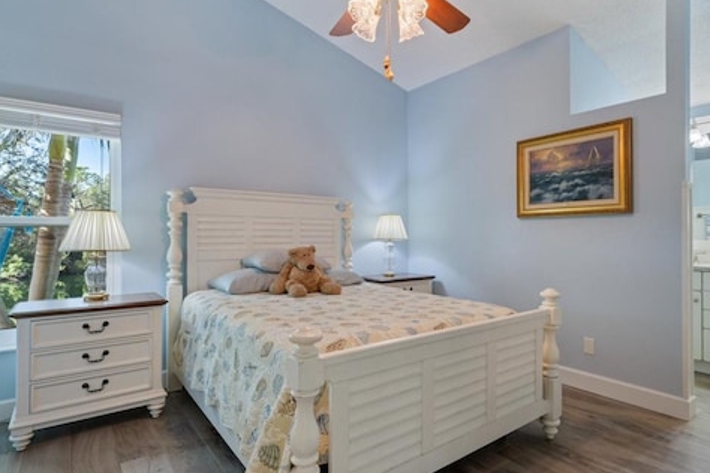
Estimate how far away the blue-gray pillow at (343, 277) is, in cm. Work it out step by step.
Edge pixels: (327, 274), (363, 280)
True span ≈ 29.1 cm
Span in the image = sqrt((363 - 327)^2 + (280 - 274)^2) = 36 px
Focal length ≈ 410 px
Distance from the camera = focal length * true span / span in the image = 410 * 29.1 / 36 = 331.4 cm
